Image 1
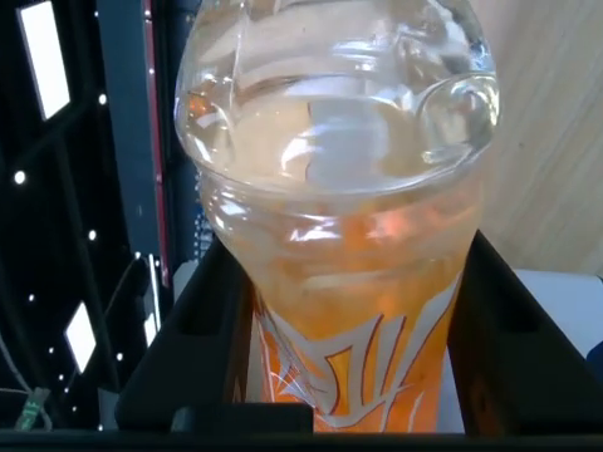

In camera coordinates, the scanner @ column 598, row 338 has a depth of 0.157 metres.
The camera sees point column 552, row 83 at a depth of 0.245 metres.
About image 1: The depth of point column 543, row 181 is 0.241 metres.
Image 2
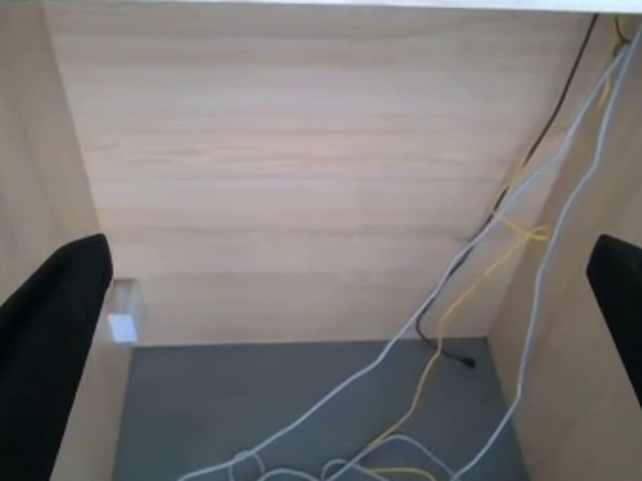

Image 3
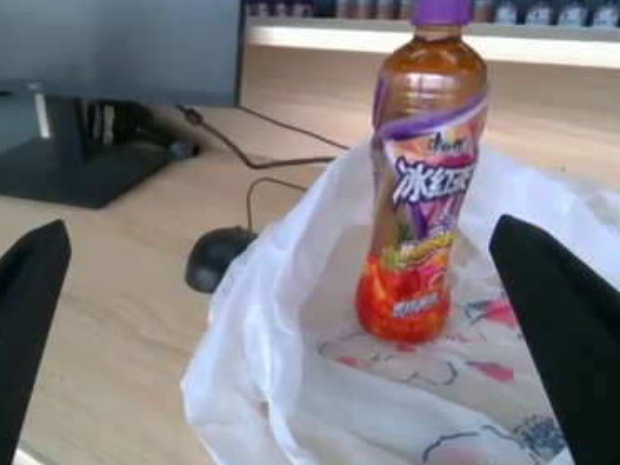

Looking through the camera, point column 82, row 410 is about 0.319 metres away.
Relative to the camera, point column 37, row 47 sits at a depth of 0.594 metres.
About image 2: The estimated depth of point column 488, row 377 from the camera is 1.233 metres.
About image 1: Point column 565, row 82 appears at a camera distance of 0.233 metres.
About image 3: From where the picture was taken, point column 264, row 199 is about 0.616 metres away.
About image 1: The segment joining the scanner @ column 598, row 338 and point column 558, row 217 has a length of 0.087 metres.
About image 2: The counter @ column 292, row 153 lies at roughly 0.948 metres from the camera.
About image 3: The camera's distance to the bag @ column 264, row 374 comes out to 0.293 metres.
